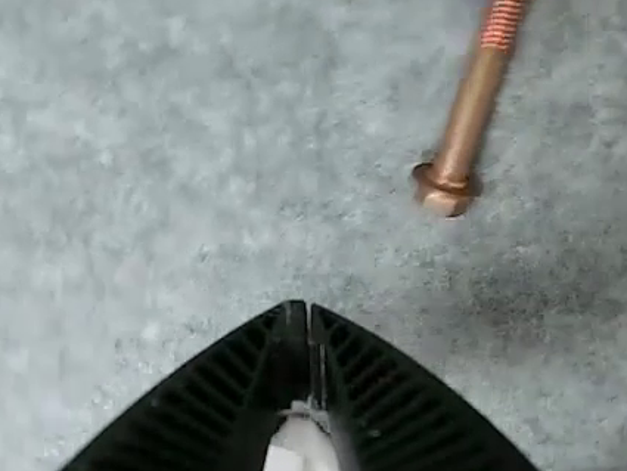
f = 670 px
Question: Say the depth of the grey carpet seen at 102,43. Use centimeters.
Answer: 18.0 cm

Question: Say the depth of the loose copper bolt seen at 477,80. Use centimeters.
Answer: 17.6 cm

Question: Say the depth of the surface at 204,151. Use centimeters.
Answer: 19.6 cm

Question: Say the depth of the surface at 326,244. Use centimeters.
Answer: 21.2 cm

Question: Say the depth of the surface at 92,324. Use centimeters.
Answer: 23.6 cm

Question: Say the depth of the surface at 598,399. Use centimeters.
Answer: 24.4 cm

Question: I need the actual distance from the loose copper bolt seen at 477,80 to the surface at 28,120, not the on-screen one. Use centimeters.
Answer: 12.7 cm

